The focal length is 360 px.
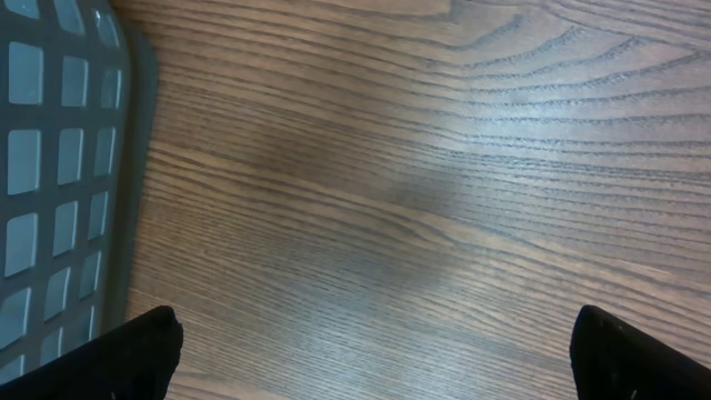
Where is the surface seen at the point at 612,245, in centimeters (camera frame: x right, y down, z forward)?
(15.3, 2.6, 21.3)

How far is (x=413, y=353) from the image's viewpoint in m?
0.244

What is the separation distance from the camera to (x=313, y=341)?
0.253 metres

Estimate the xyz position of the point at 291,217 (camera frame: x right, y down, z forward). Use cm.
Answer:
(-4.3, 1.0, 23.8)

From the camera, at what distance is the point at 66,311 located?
189mm

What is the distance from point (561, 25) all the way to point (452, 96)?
68 millimetres

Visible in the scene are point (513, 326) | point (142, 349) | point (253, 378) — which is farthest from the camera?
point (253, 378)

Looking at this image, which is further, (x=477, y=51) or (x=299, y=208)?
(x=299, y=208)

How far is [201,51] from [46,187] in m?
0.119

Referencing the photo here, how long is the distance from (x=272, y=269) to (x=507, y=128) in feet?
0.572

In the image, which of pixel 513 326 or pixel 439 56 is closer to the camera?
pixel 439 56

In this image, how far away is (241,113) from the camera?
23.0cm

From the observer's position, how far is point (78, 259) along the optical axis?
189 millimetres

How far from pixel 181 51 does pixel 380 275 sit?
0.192 metres

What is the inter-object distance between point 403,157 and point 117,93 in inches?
6.36

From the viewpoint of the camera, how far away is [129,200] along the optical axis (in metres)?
0.243

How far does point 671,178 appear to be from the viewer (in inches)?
7.96

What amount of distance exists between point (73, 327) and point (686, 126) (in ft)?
1.176

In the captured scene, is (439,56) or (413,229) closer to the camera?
(439,56)

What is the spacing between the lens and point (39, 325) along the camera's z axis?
0.565 ft

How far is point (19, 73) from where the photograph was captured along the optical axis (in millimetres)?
134

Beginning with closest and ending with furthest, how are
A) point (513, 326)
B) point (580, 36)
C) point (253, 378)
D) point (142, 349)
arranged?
point (142, 349) < point (580, 36) < point (513, 326) < point (253, 378)

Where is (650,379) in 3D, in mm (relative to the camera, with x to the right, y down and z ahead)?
(54, 33, 65)
